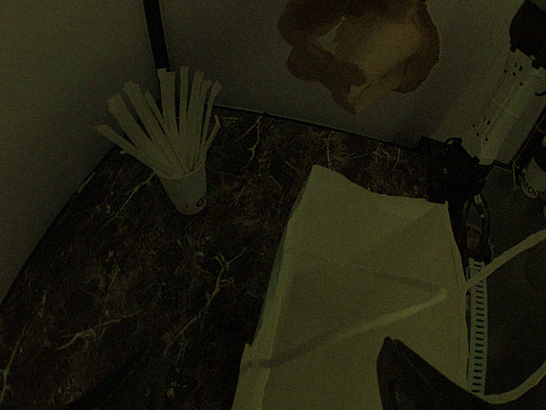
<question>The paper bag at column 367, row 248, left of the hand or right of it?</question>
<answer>right</answer>
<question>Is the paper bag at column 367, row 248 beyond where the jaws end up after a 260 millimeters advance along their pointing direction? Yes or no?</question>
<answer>no</answer>
